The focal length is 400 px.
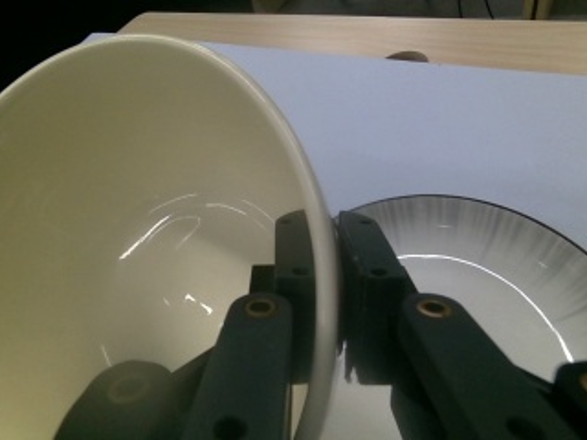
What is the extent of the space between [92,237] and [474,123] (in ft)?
0.873

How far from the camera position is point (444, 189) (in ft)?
0.877

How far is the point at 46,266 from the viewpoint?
0.152m

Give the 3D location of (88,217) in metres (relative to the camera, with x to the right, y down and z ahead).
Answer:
(-0.078, -0.001, 0.150)

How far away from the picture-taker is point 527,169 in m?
0.259

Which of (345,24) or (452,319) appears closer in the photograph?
(452,319)

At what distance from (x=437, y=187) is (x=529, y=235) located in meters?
0.074

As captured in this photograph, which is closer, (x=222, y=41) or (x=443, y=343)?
(x=443, y=343)

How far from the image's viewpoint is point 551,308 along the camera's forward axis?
0.196m

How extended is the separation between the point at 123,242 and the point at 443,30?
15.81 inches

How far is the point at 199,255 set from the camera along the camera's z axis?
13.5 centimetres

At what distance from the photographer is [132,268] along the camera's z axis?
144mm

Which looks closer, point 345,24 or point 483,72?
point 483,72

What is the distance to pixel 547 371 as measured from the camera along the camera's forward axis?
18.5cm

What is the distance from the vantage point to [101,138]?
0.132m

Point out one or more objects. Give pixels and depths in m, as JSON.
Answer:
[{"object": "plate", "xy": [521, 275], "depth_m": 0.209}]

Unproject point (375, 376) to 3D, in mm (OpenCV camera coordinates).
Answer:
(15, 29, 74)
